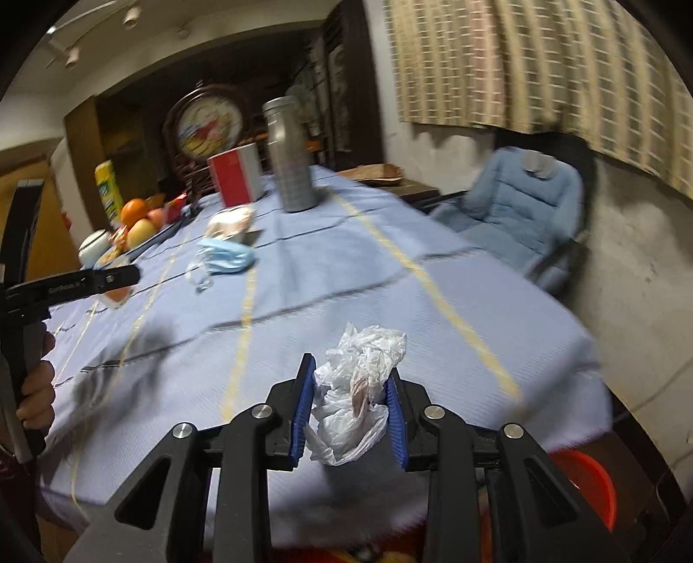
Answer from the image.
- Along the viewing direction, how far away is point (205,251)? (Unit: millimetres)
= 298
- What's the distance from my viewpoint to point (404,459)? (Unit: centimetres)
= 6.2
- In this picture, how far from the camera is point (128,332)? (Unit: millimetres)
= 238
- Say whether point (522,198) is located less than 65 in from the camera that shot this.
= yep
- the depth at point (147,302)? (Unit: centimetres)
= 28.8
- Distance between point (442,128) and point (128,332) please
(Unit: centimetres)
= 145.2
